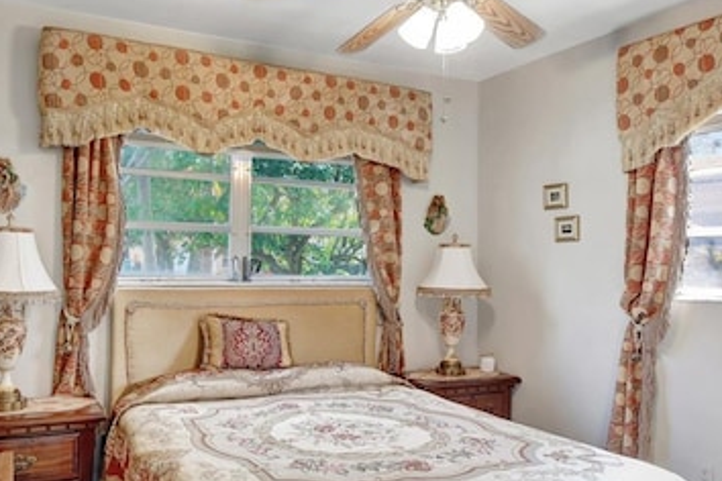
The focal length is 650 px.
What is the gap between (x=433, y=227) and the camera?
4392 mm

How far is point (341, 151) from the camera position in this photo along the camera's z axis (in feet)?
13.0

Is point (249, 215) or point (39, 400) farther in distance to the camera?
point (249, 215)

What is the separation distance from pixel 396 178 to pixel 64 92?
2.01 meters

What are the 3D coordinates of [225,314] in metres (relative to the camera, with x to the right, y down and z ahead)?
(-0.76, 0.42, 3.59)

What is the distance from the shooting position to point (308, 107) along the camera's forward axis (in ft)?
12.8

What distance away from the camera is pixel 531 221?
4.19 metres

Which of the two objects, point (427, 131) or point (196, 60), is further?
point (427, 131)

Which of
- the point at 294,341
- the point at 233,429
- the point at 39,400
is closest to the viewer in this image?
the point at 233,429

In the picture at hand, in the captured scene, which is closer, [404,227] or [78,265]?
[78,265]

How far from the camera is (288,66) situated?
398cm

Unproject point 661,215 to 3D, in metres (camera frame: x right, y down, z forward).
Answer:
(1.45, -0.11, 3.33)

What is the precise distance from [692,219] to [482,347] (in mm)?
1622

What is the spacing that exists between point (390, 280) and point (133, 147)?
5.68 ft

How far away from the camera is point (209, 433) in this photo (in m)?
2.49

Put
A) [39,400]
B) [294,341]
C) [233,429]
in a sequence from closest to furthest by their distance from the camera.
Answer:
1. [233,429]
2. [39,400]
3. [294,341]

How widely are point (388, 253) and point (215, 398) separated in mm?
1535

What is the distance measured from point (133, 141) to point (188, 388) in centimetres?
137

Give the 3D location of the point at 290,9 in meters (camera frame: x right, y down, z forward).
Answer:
(-0.36, -1.15, 3.34)

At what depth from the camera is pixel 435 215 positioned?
14.4ft

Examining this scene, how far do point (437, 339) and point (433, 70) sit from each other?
1.77 metres

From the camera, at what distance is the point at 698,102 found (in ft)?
10.4

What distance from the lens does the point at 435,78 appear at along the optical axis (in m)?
4.53
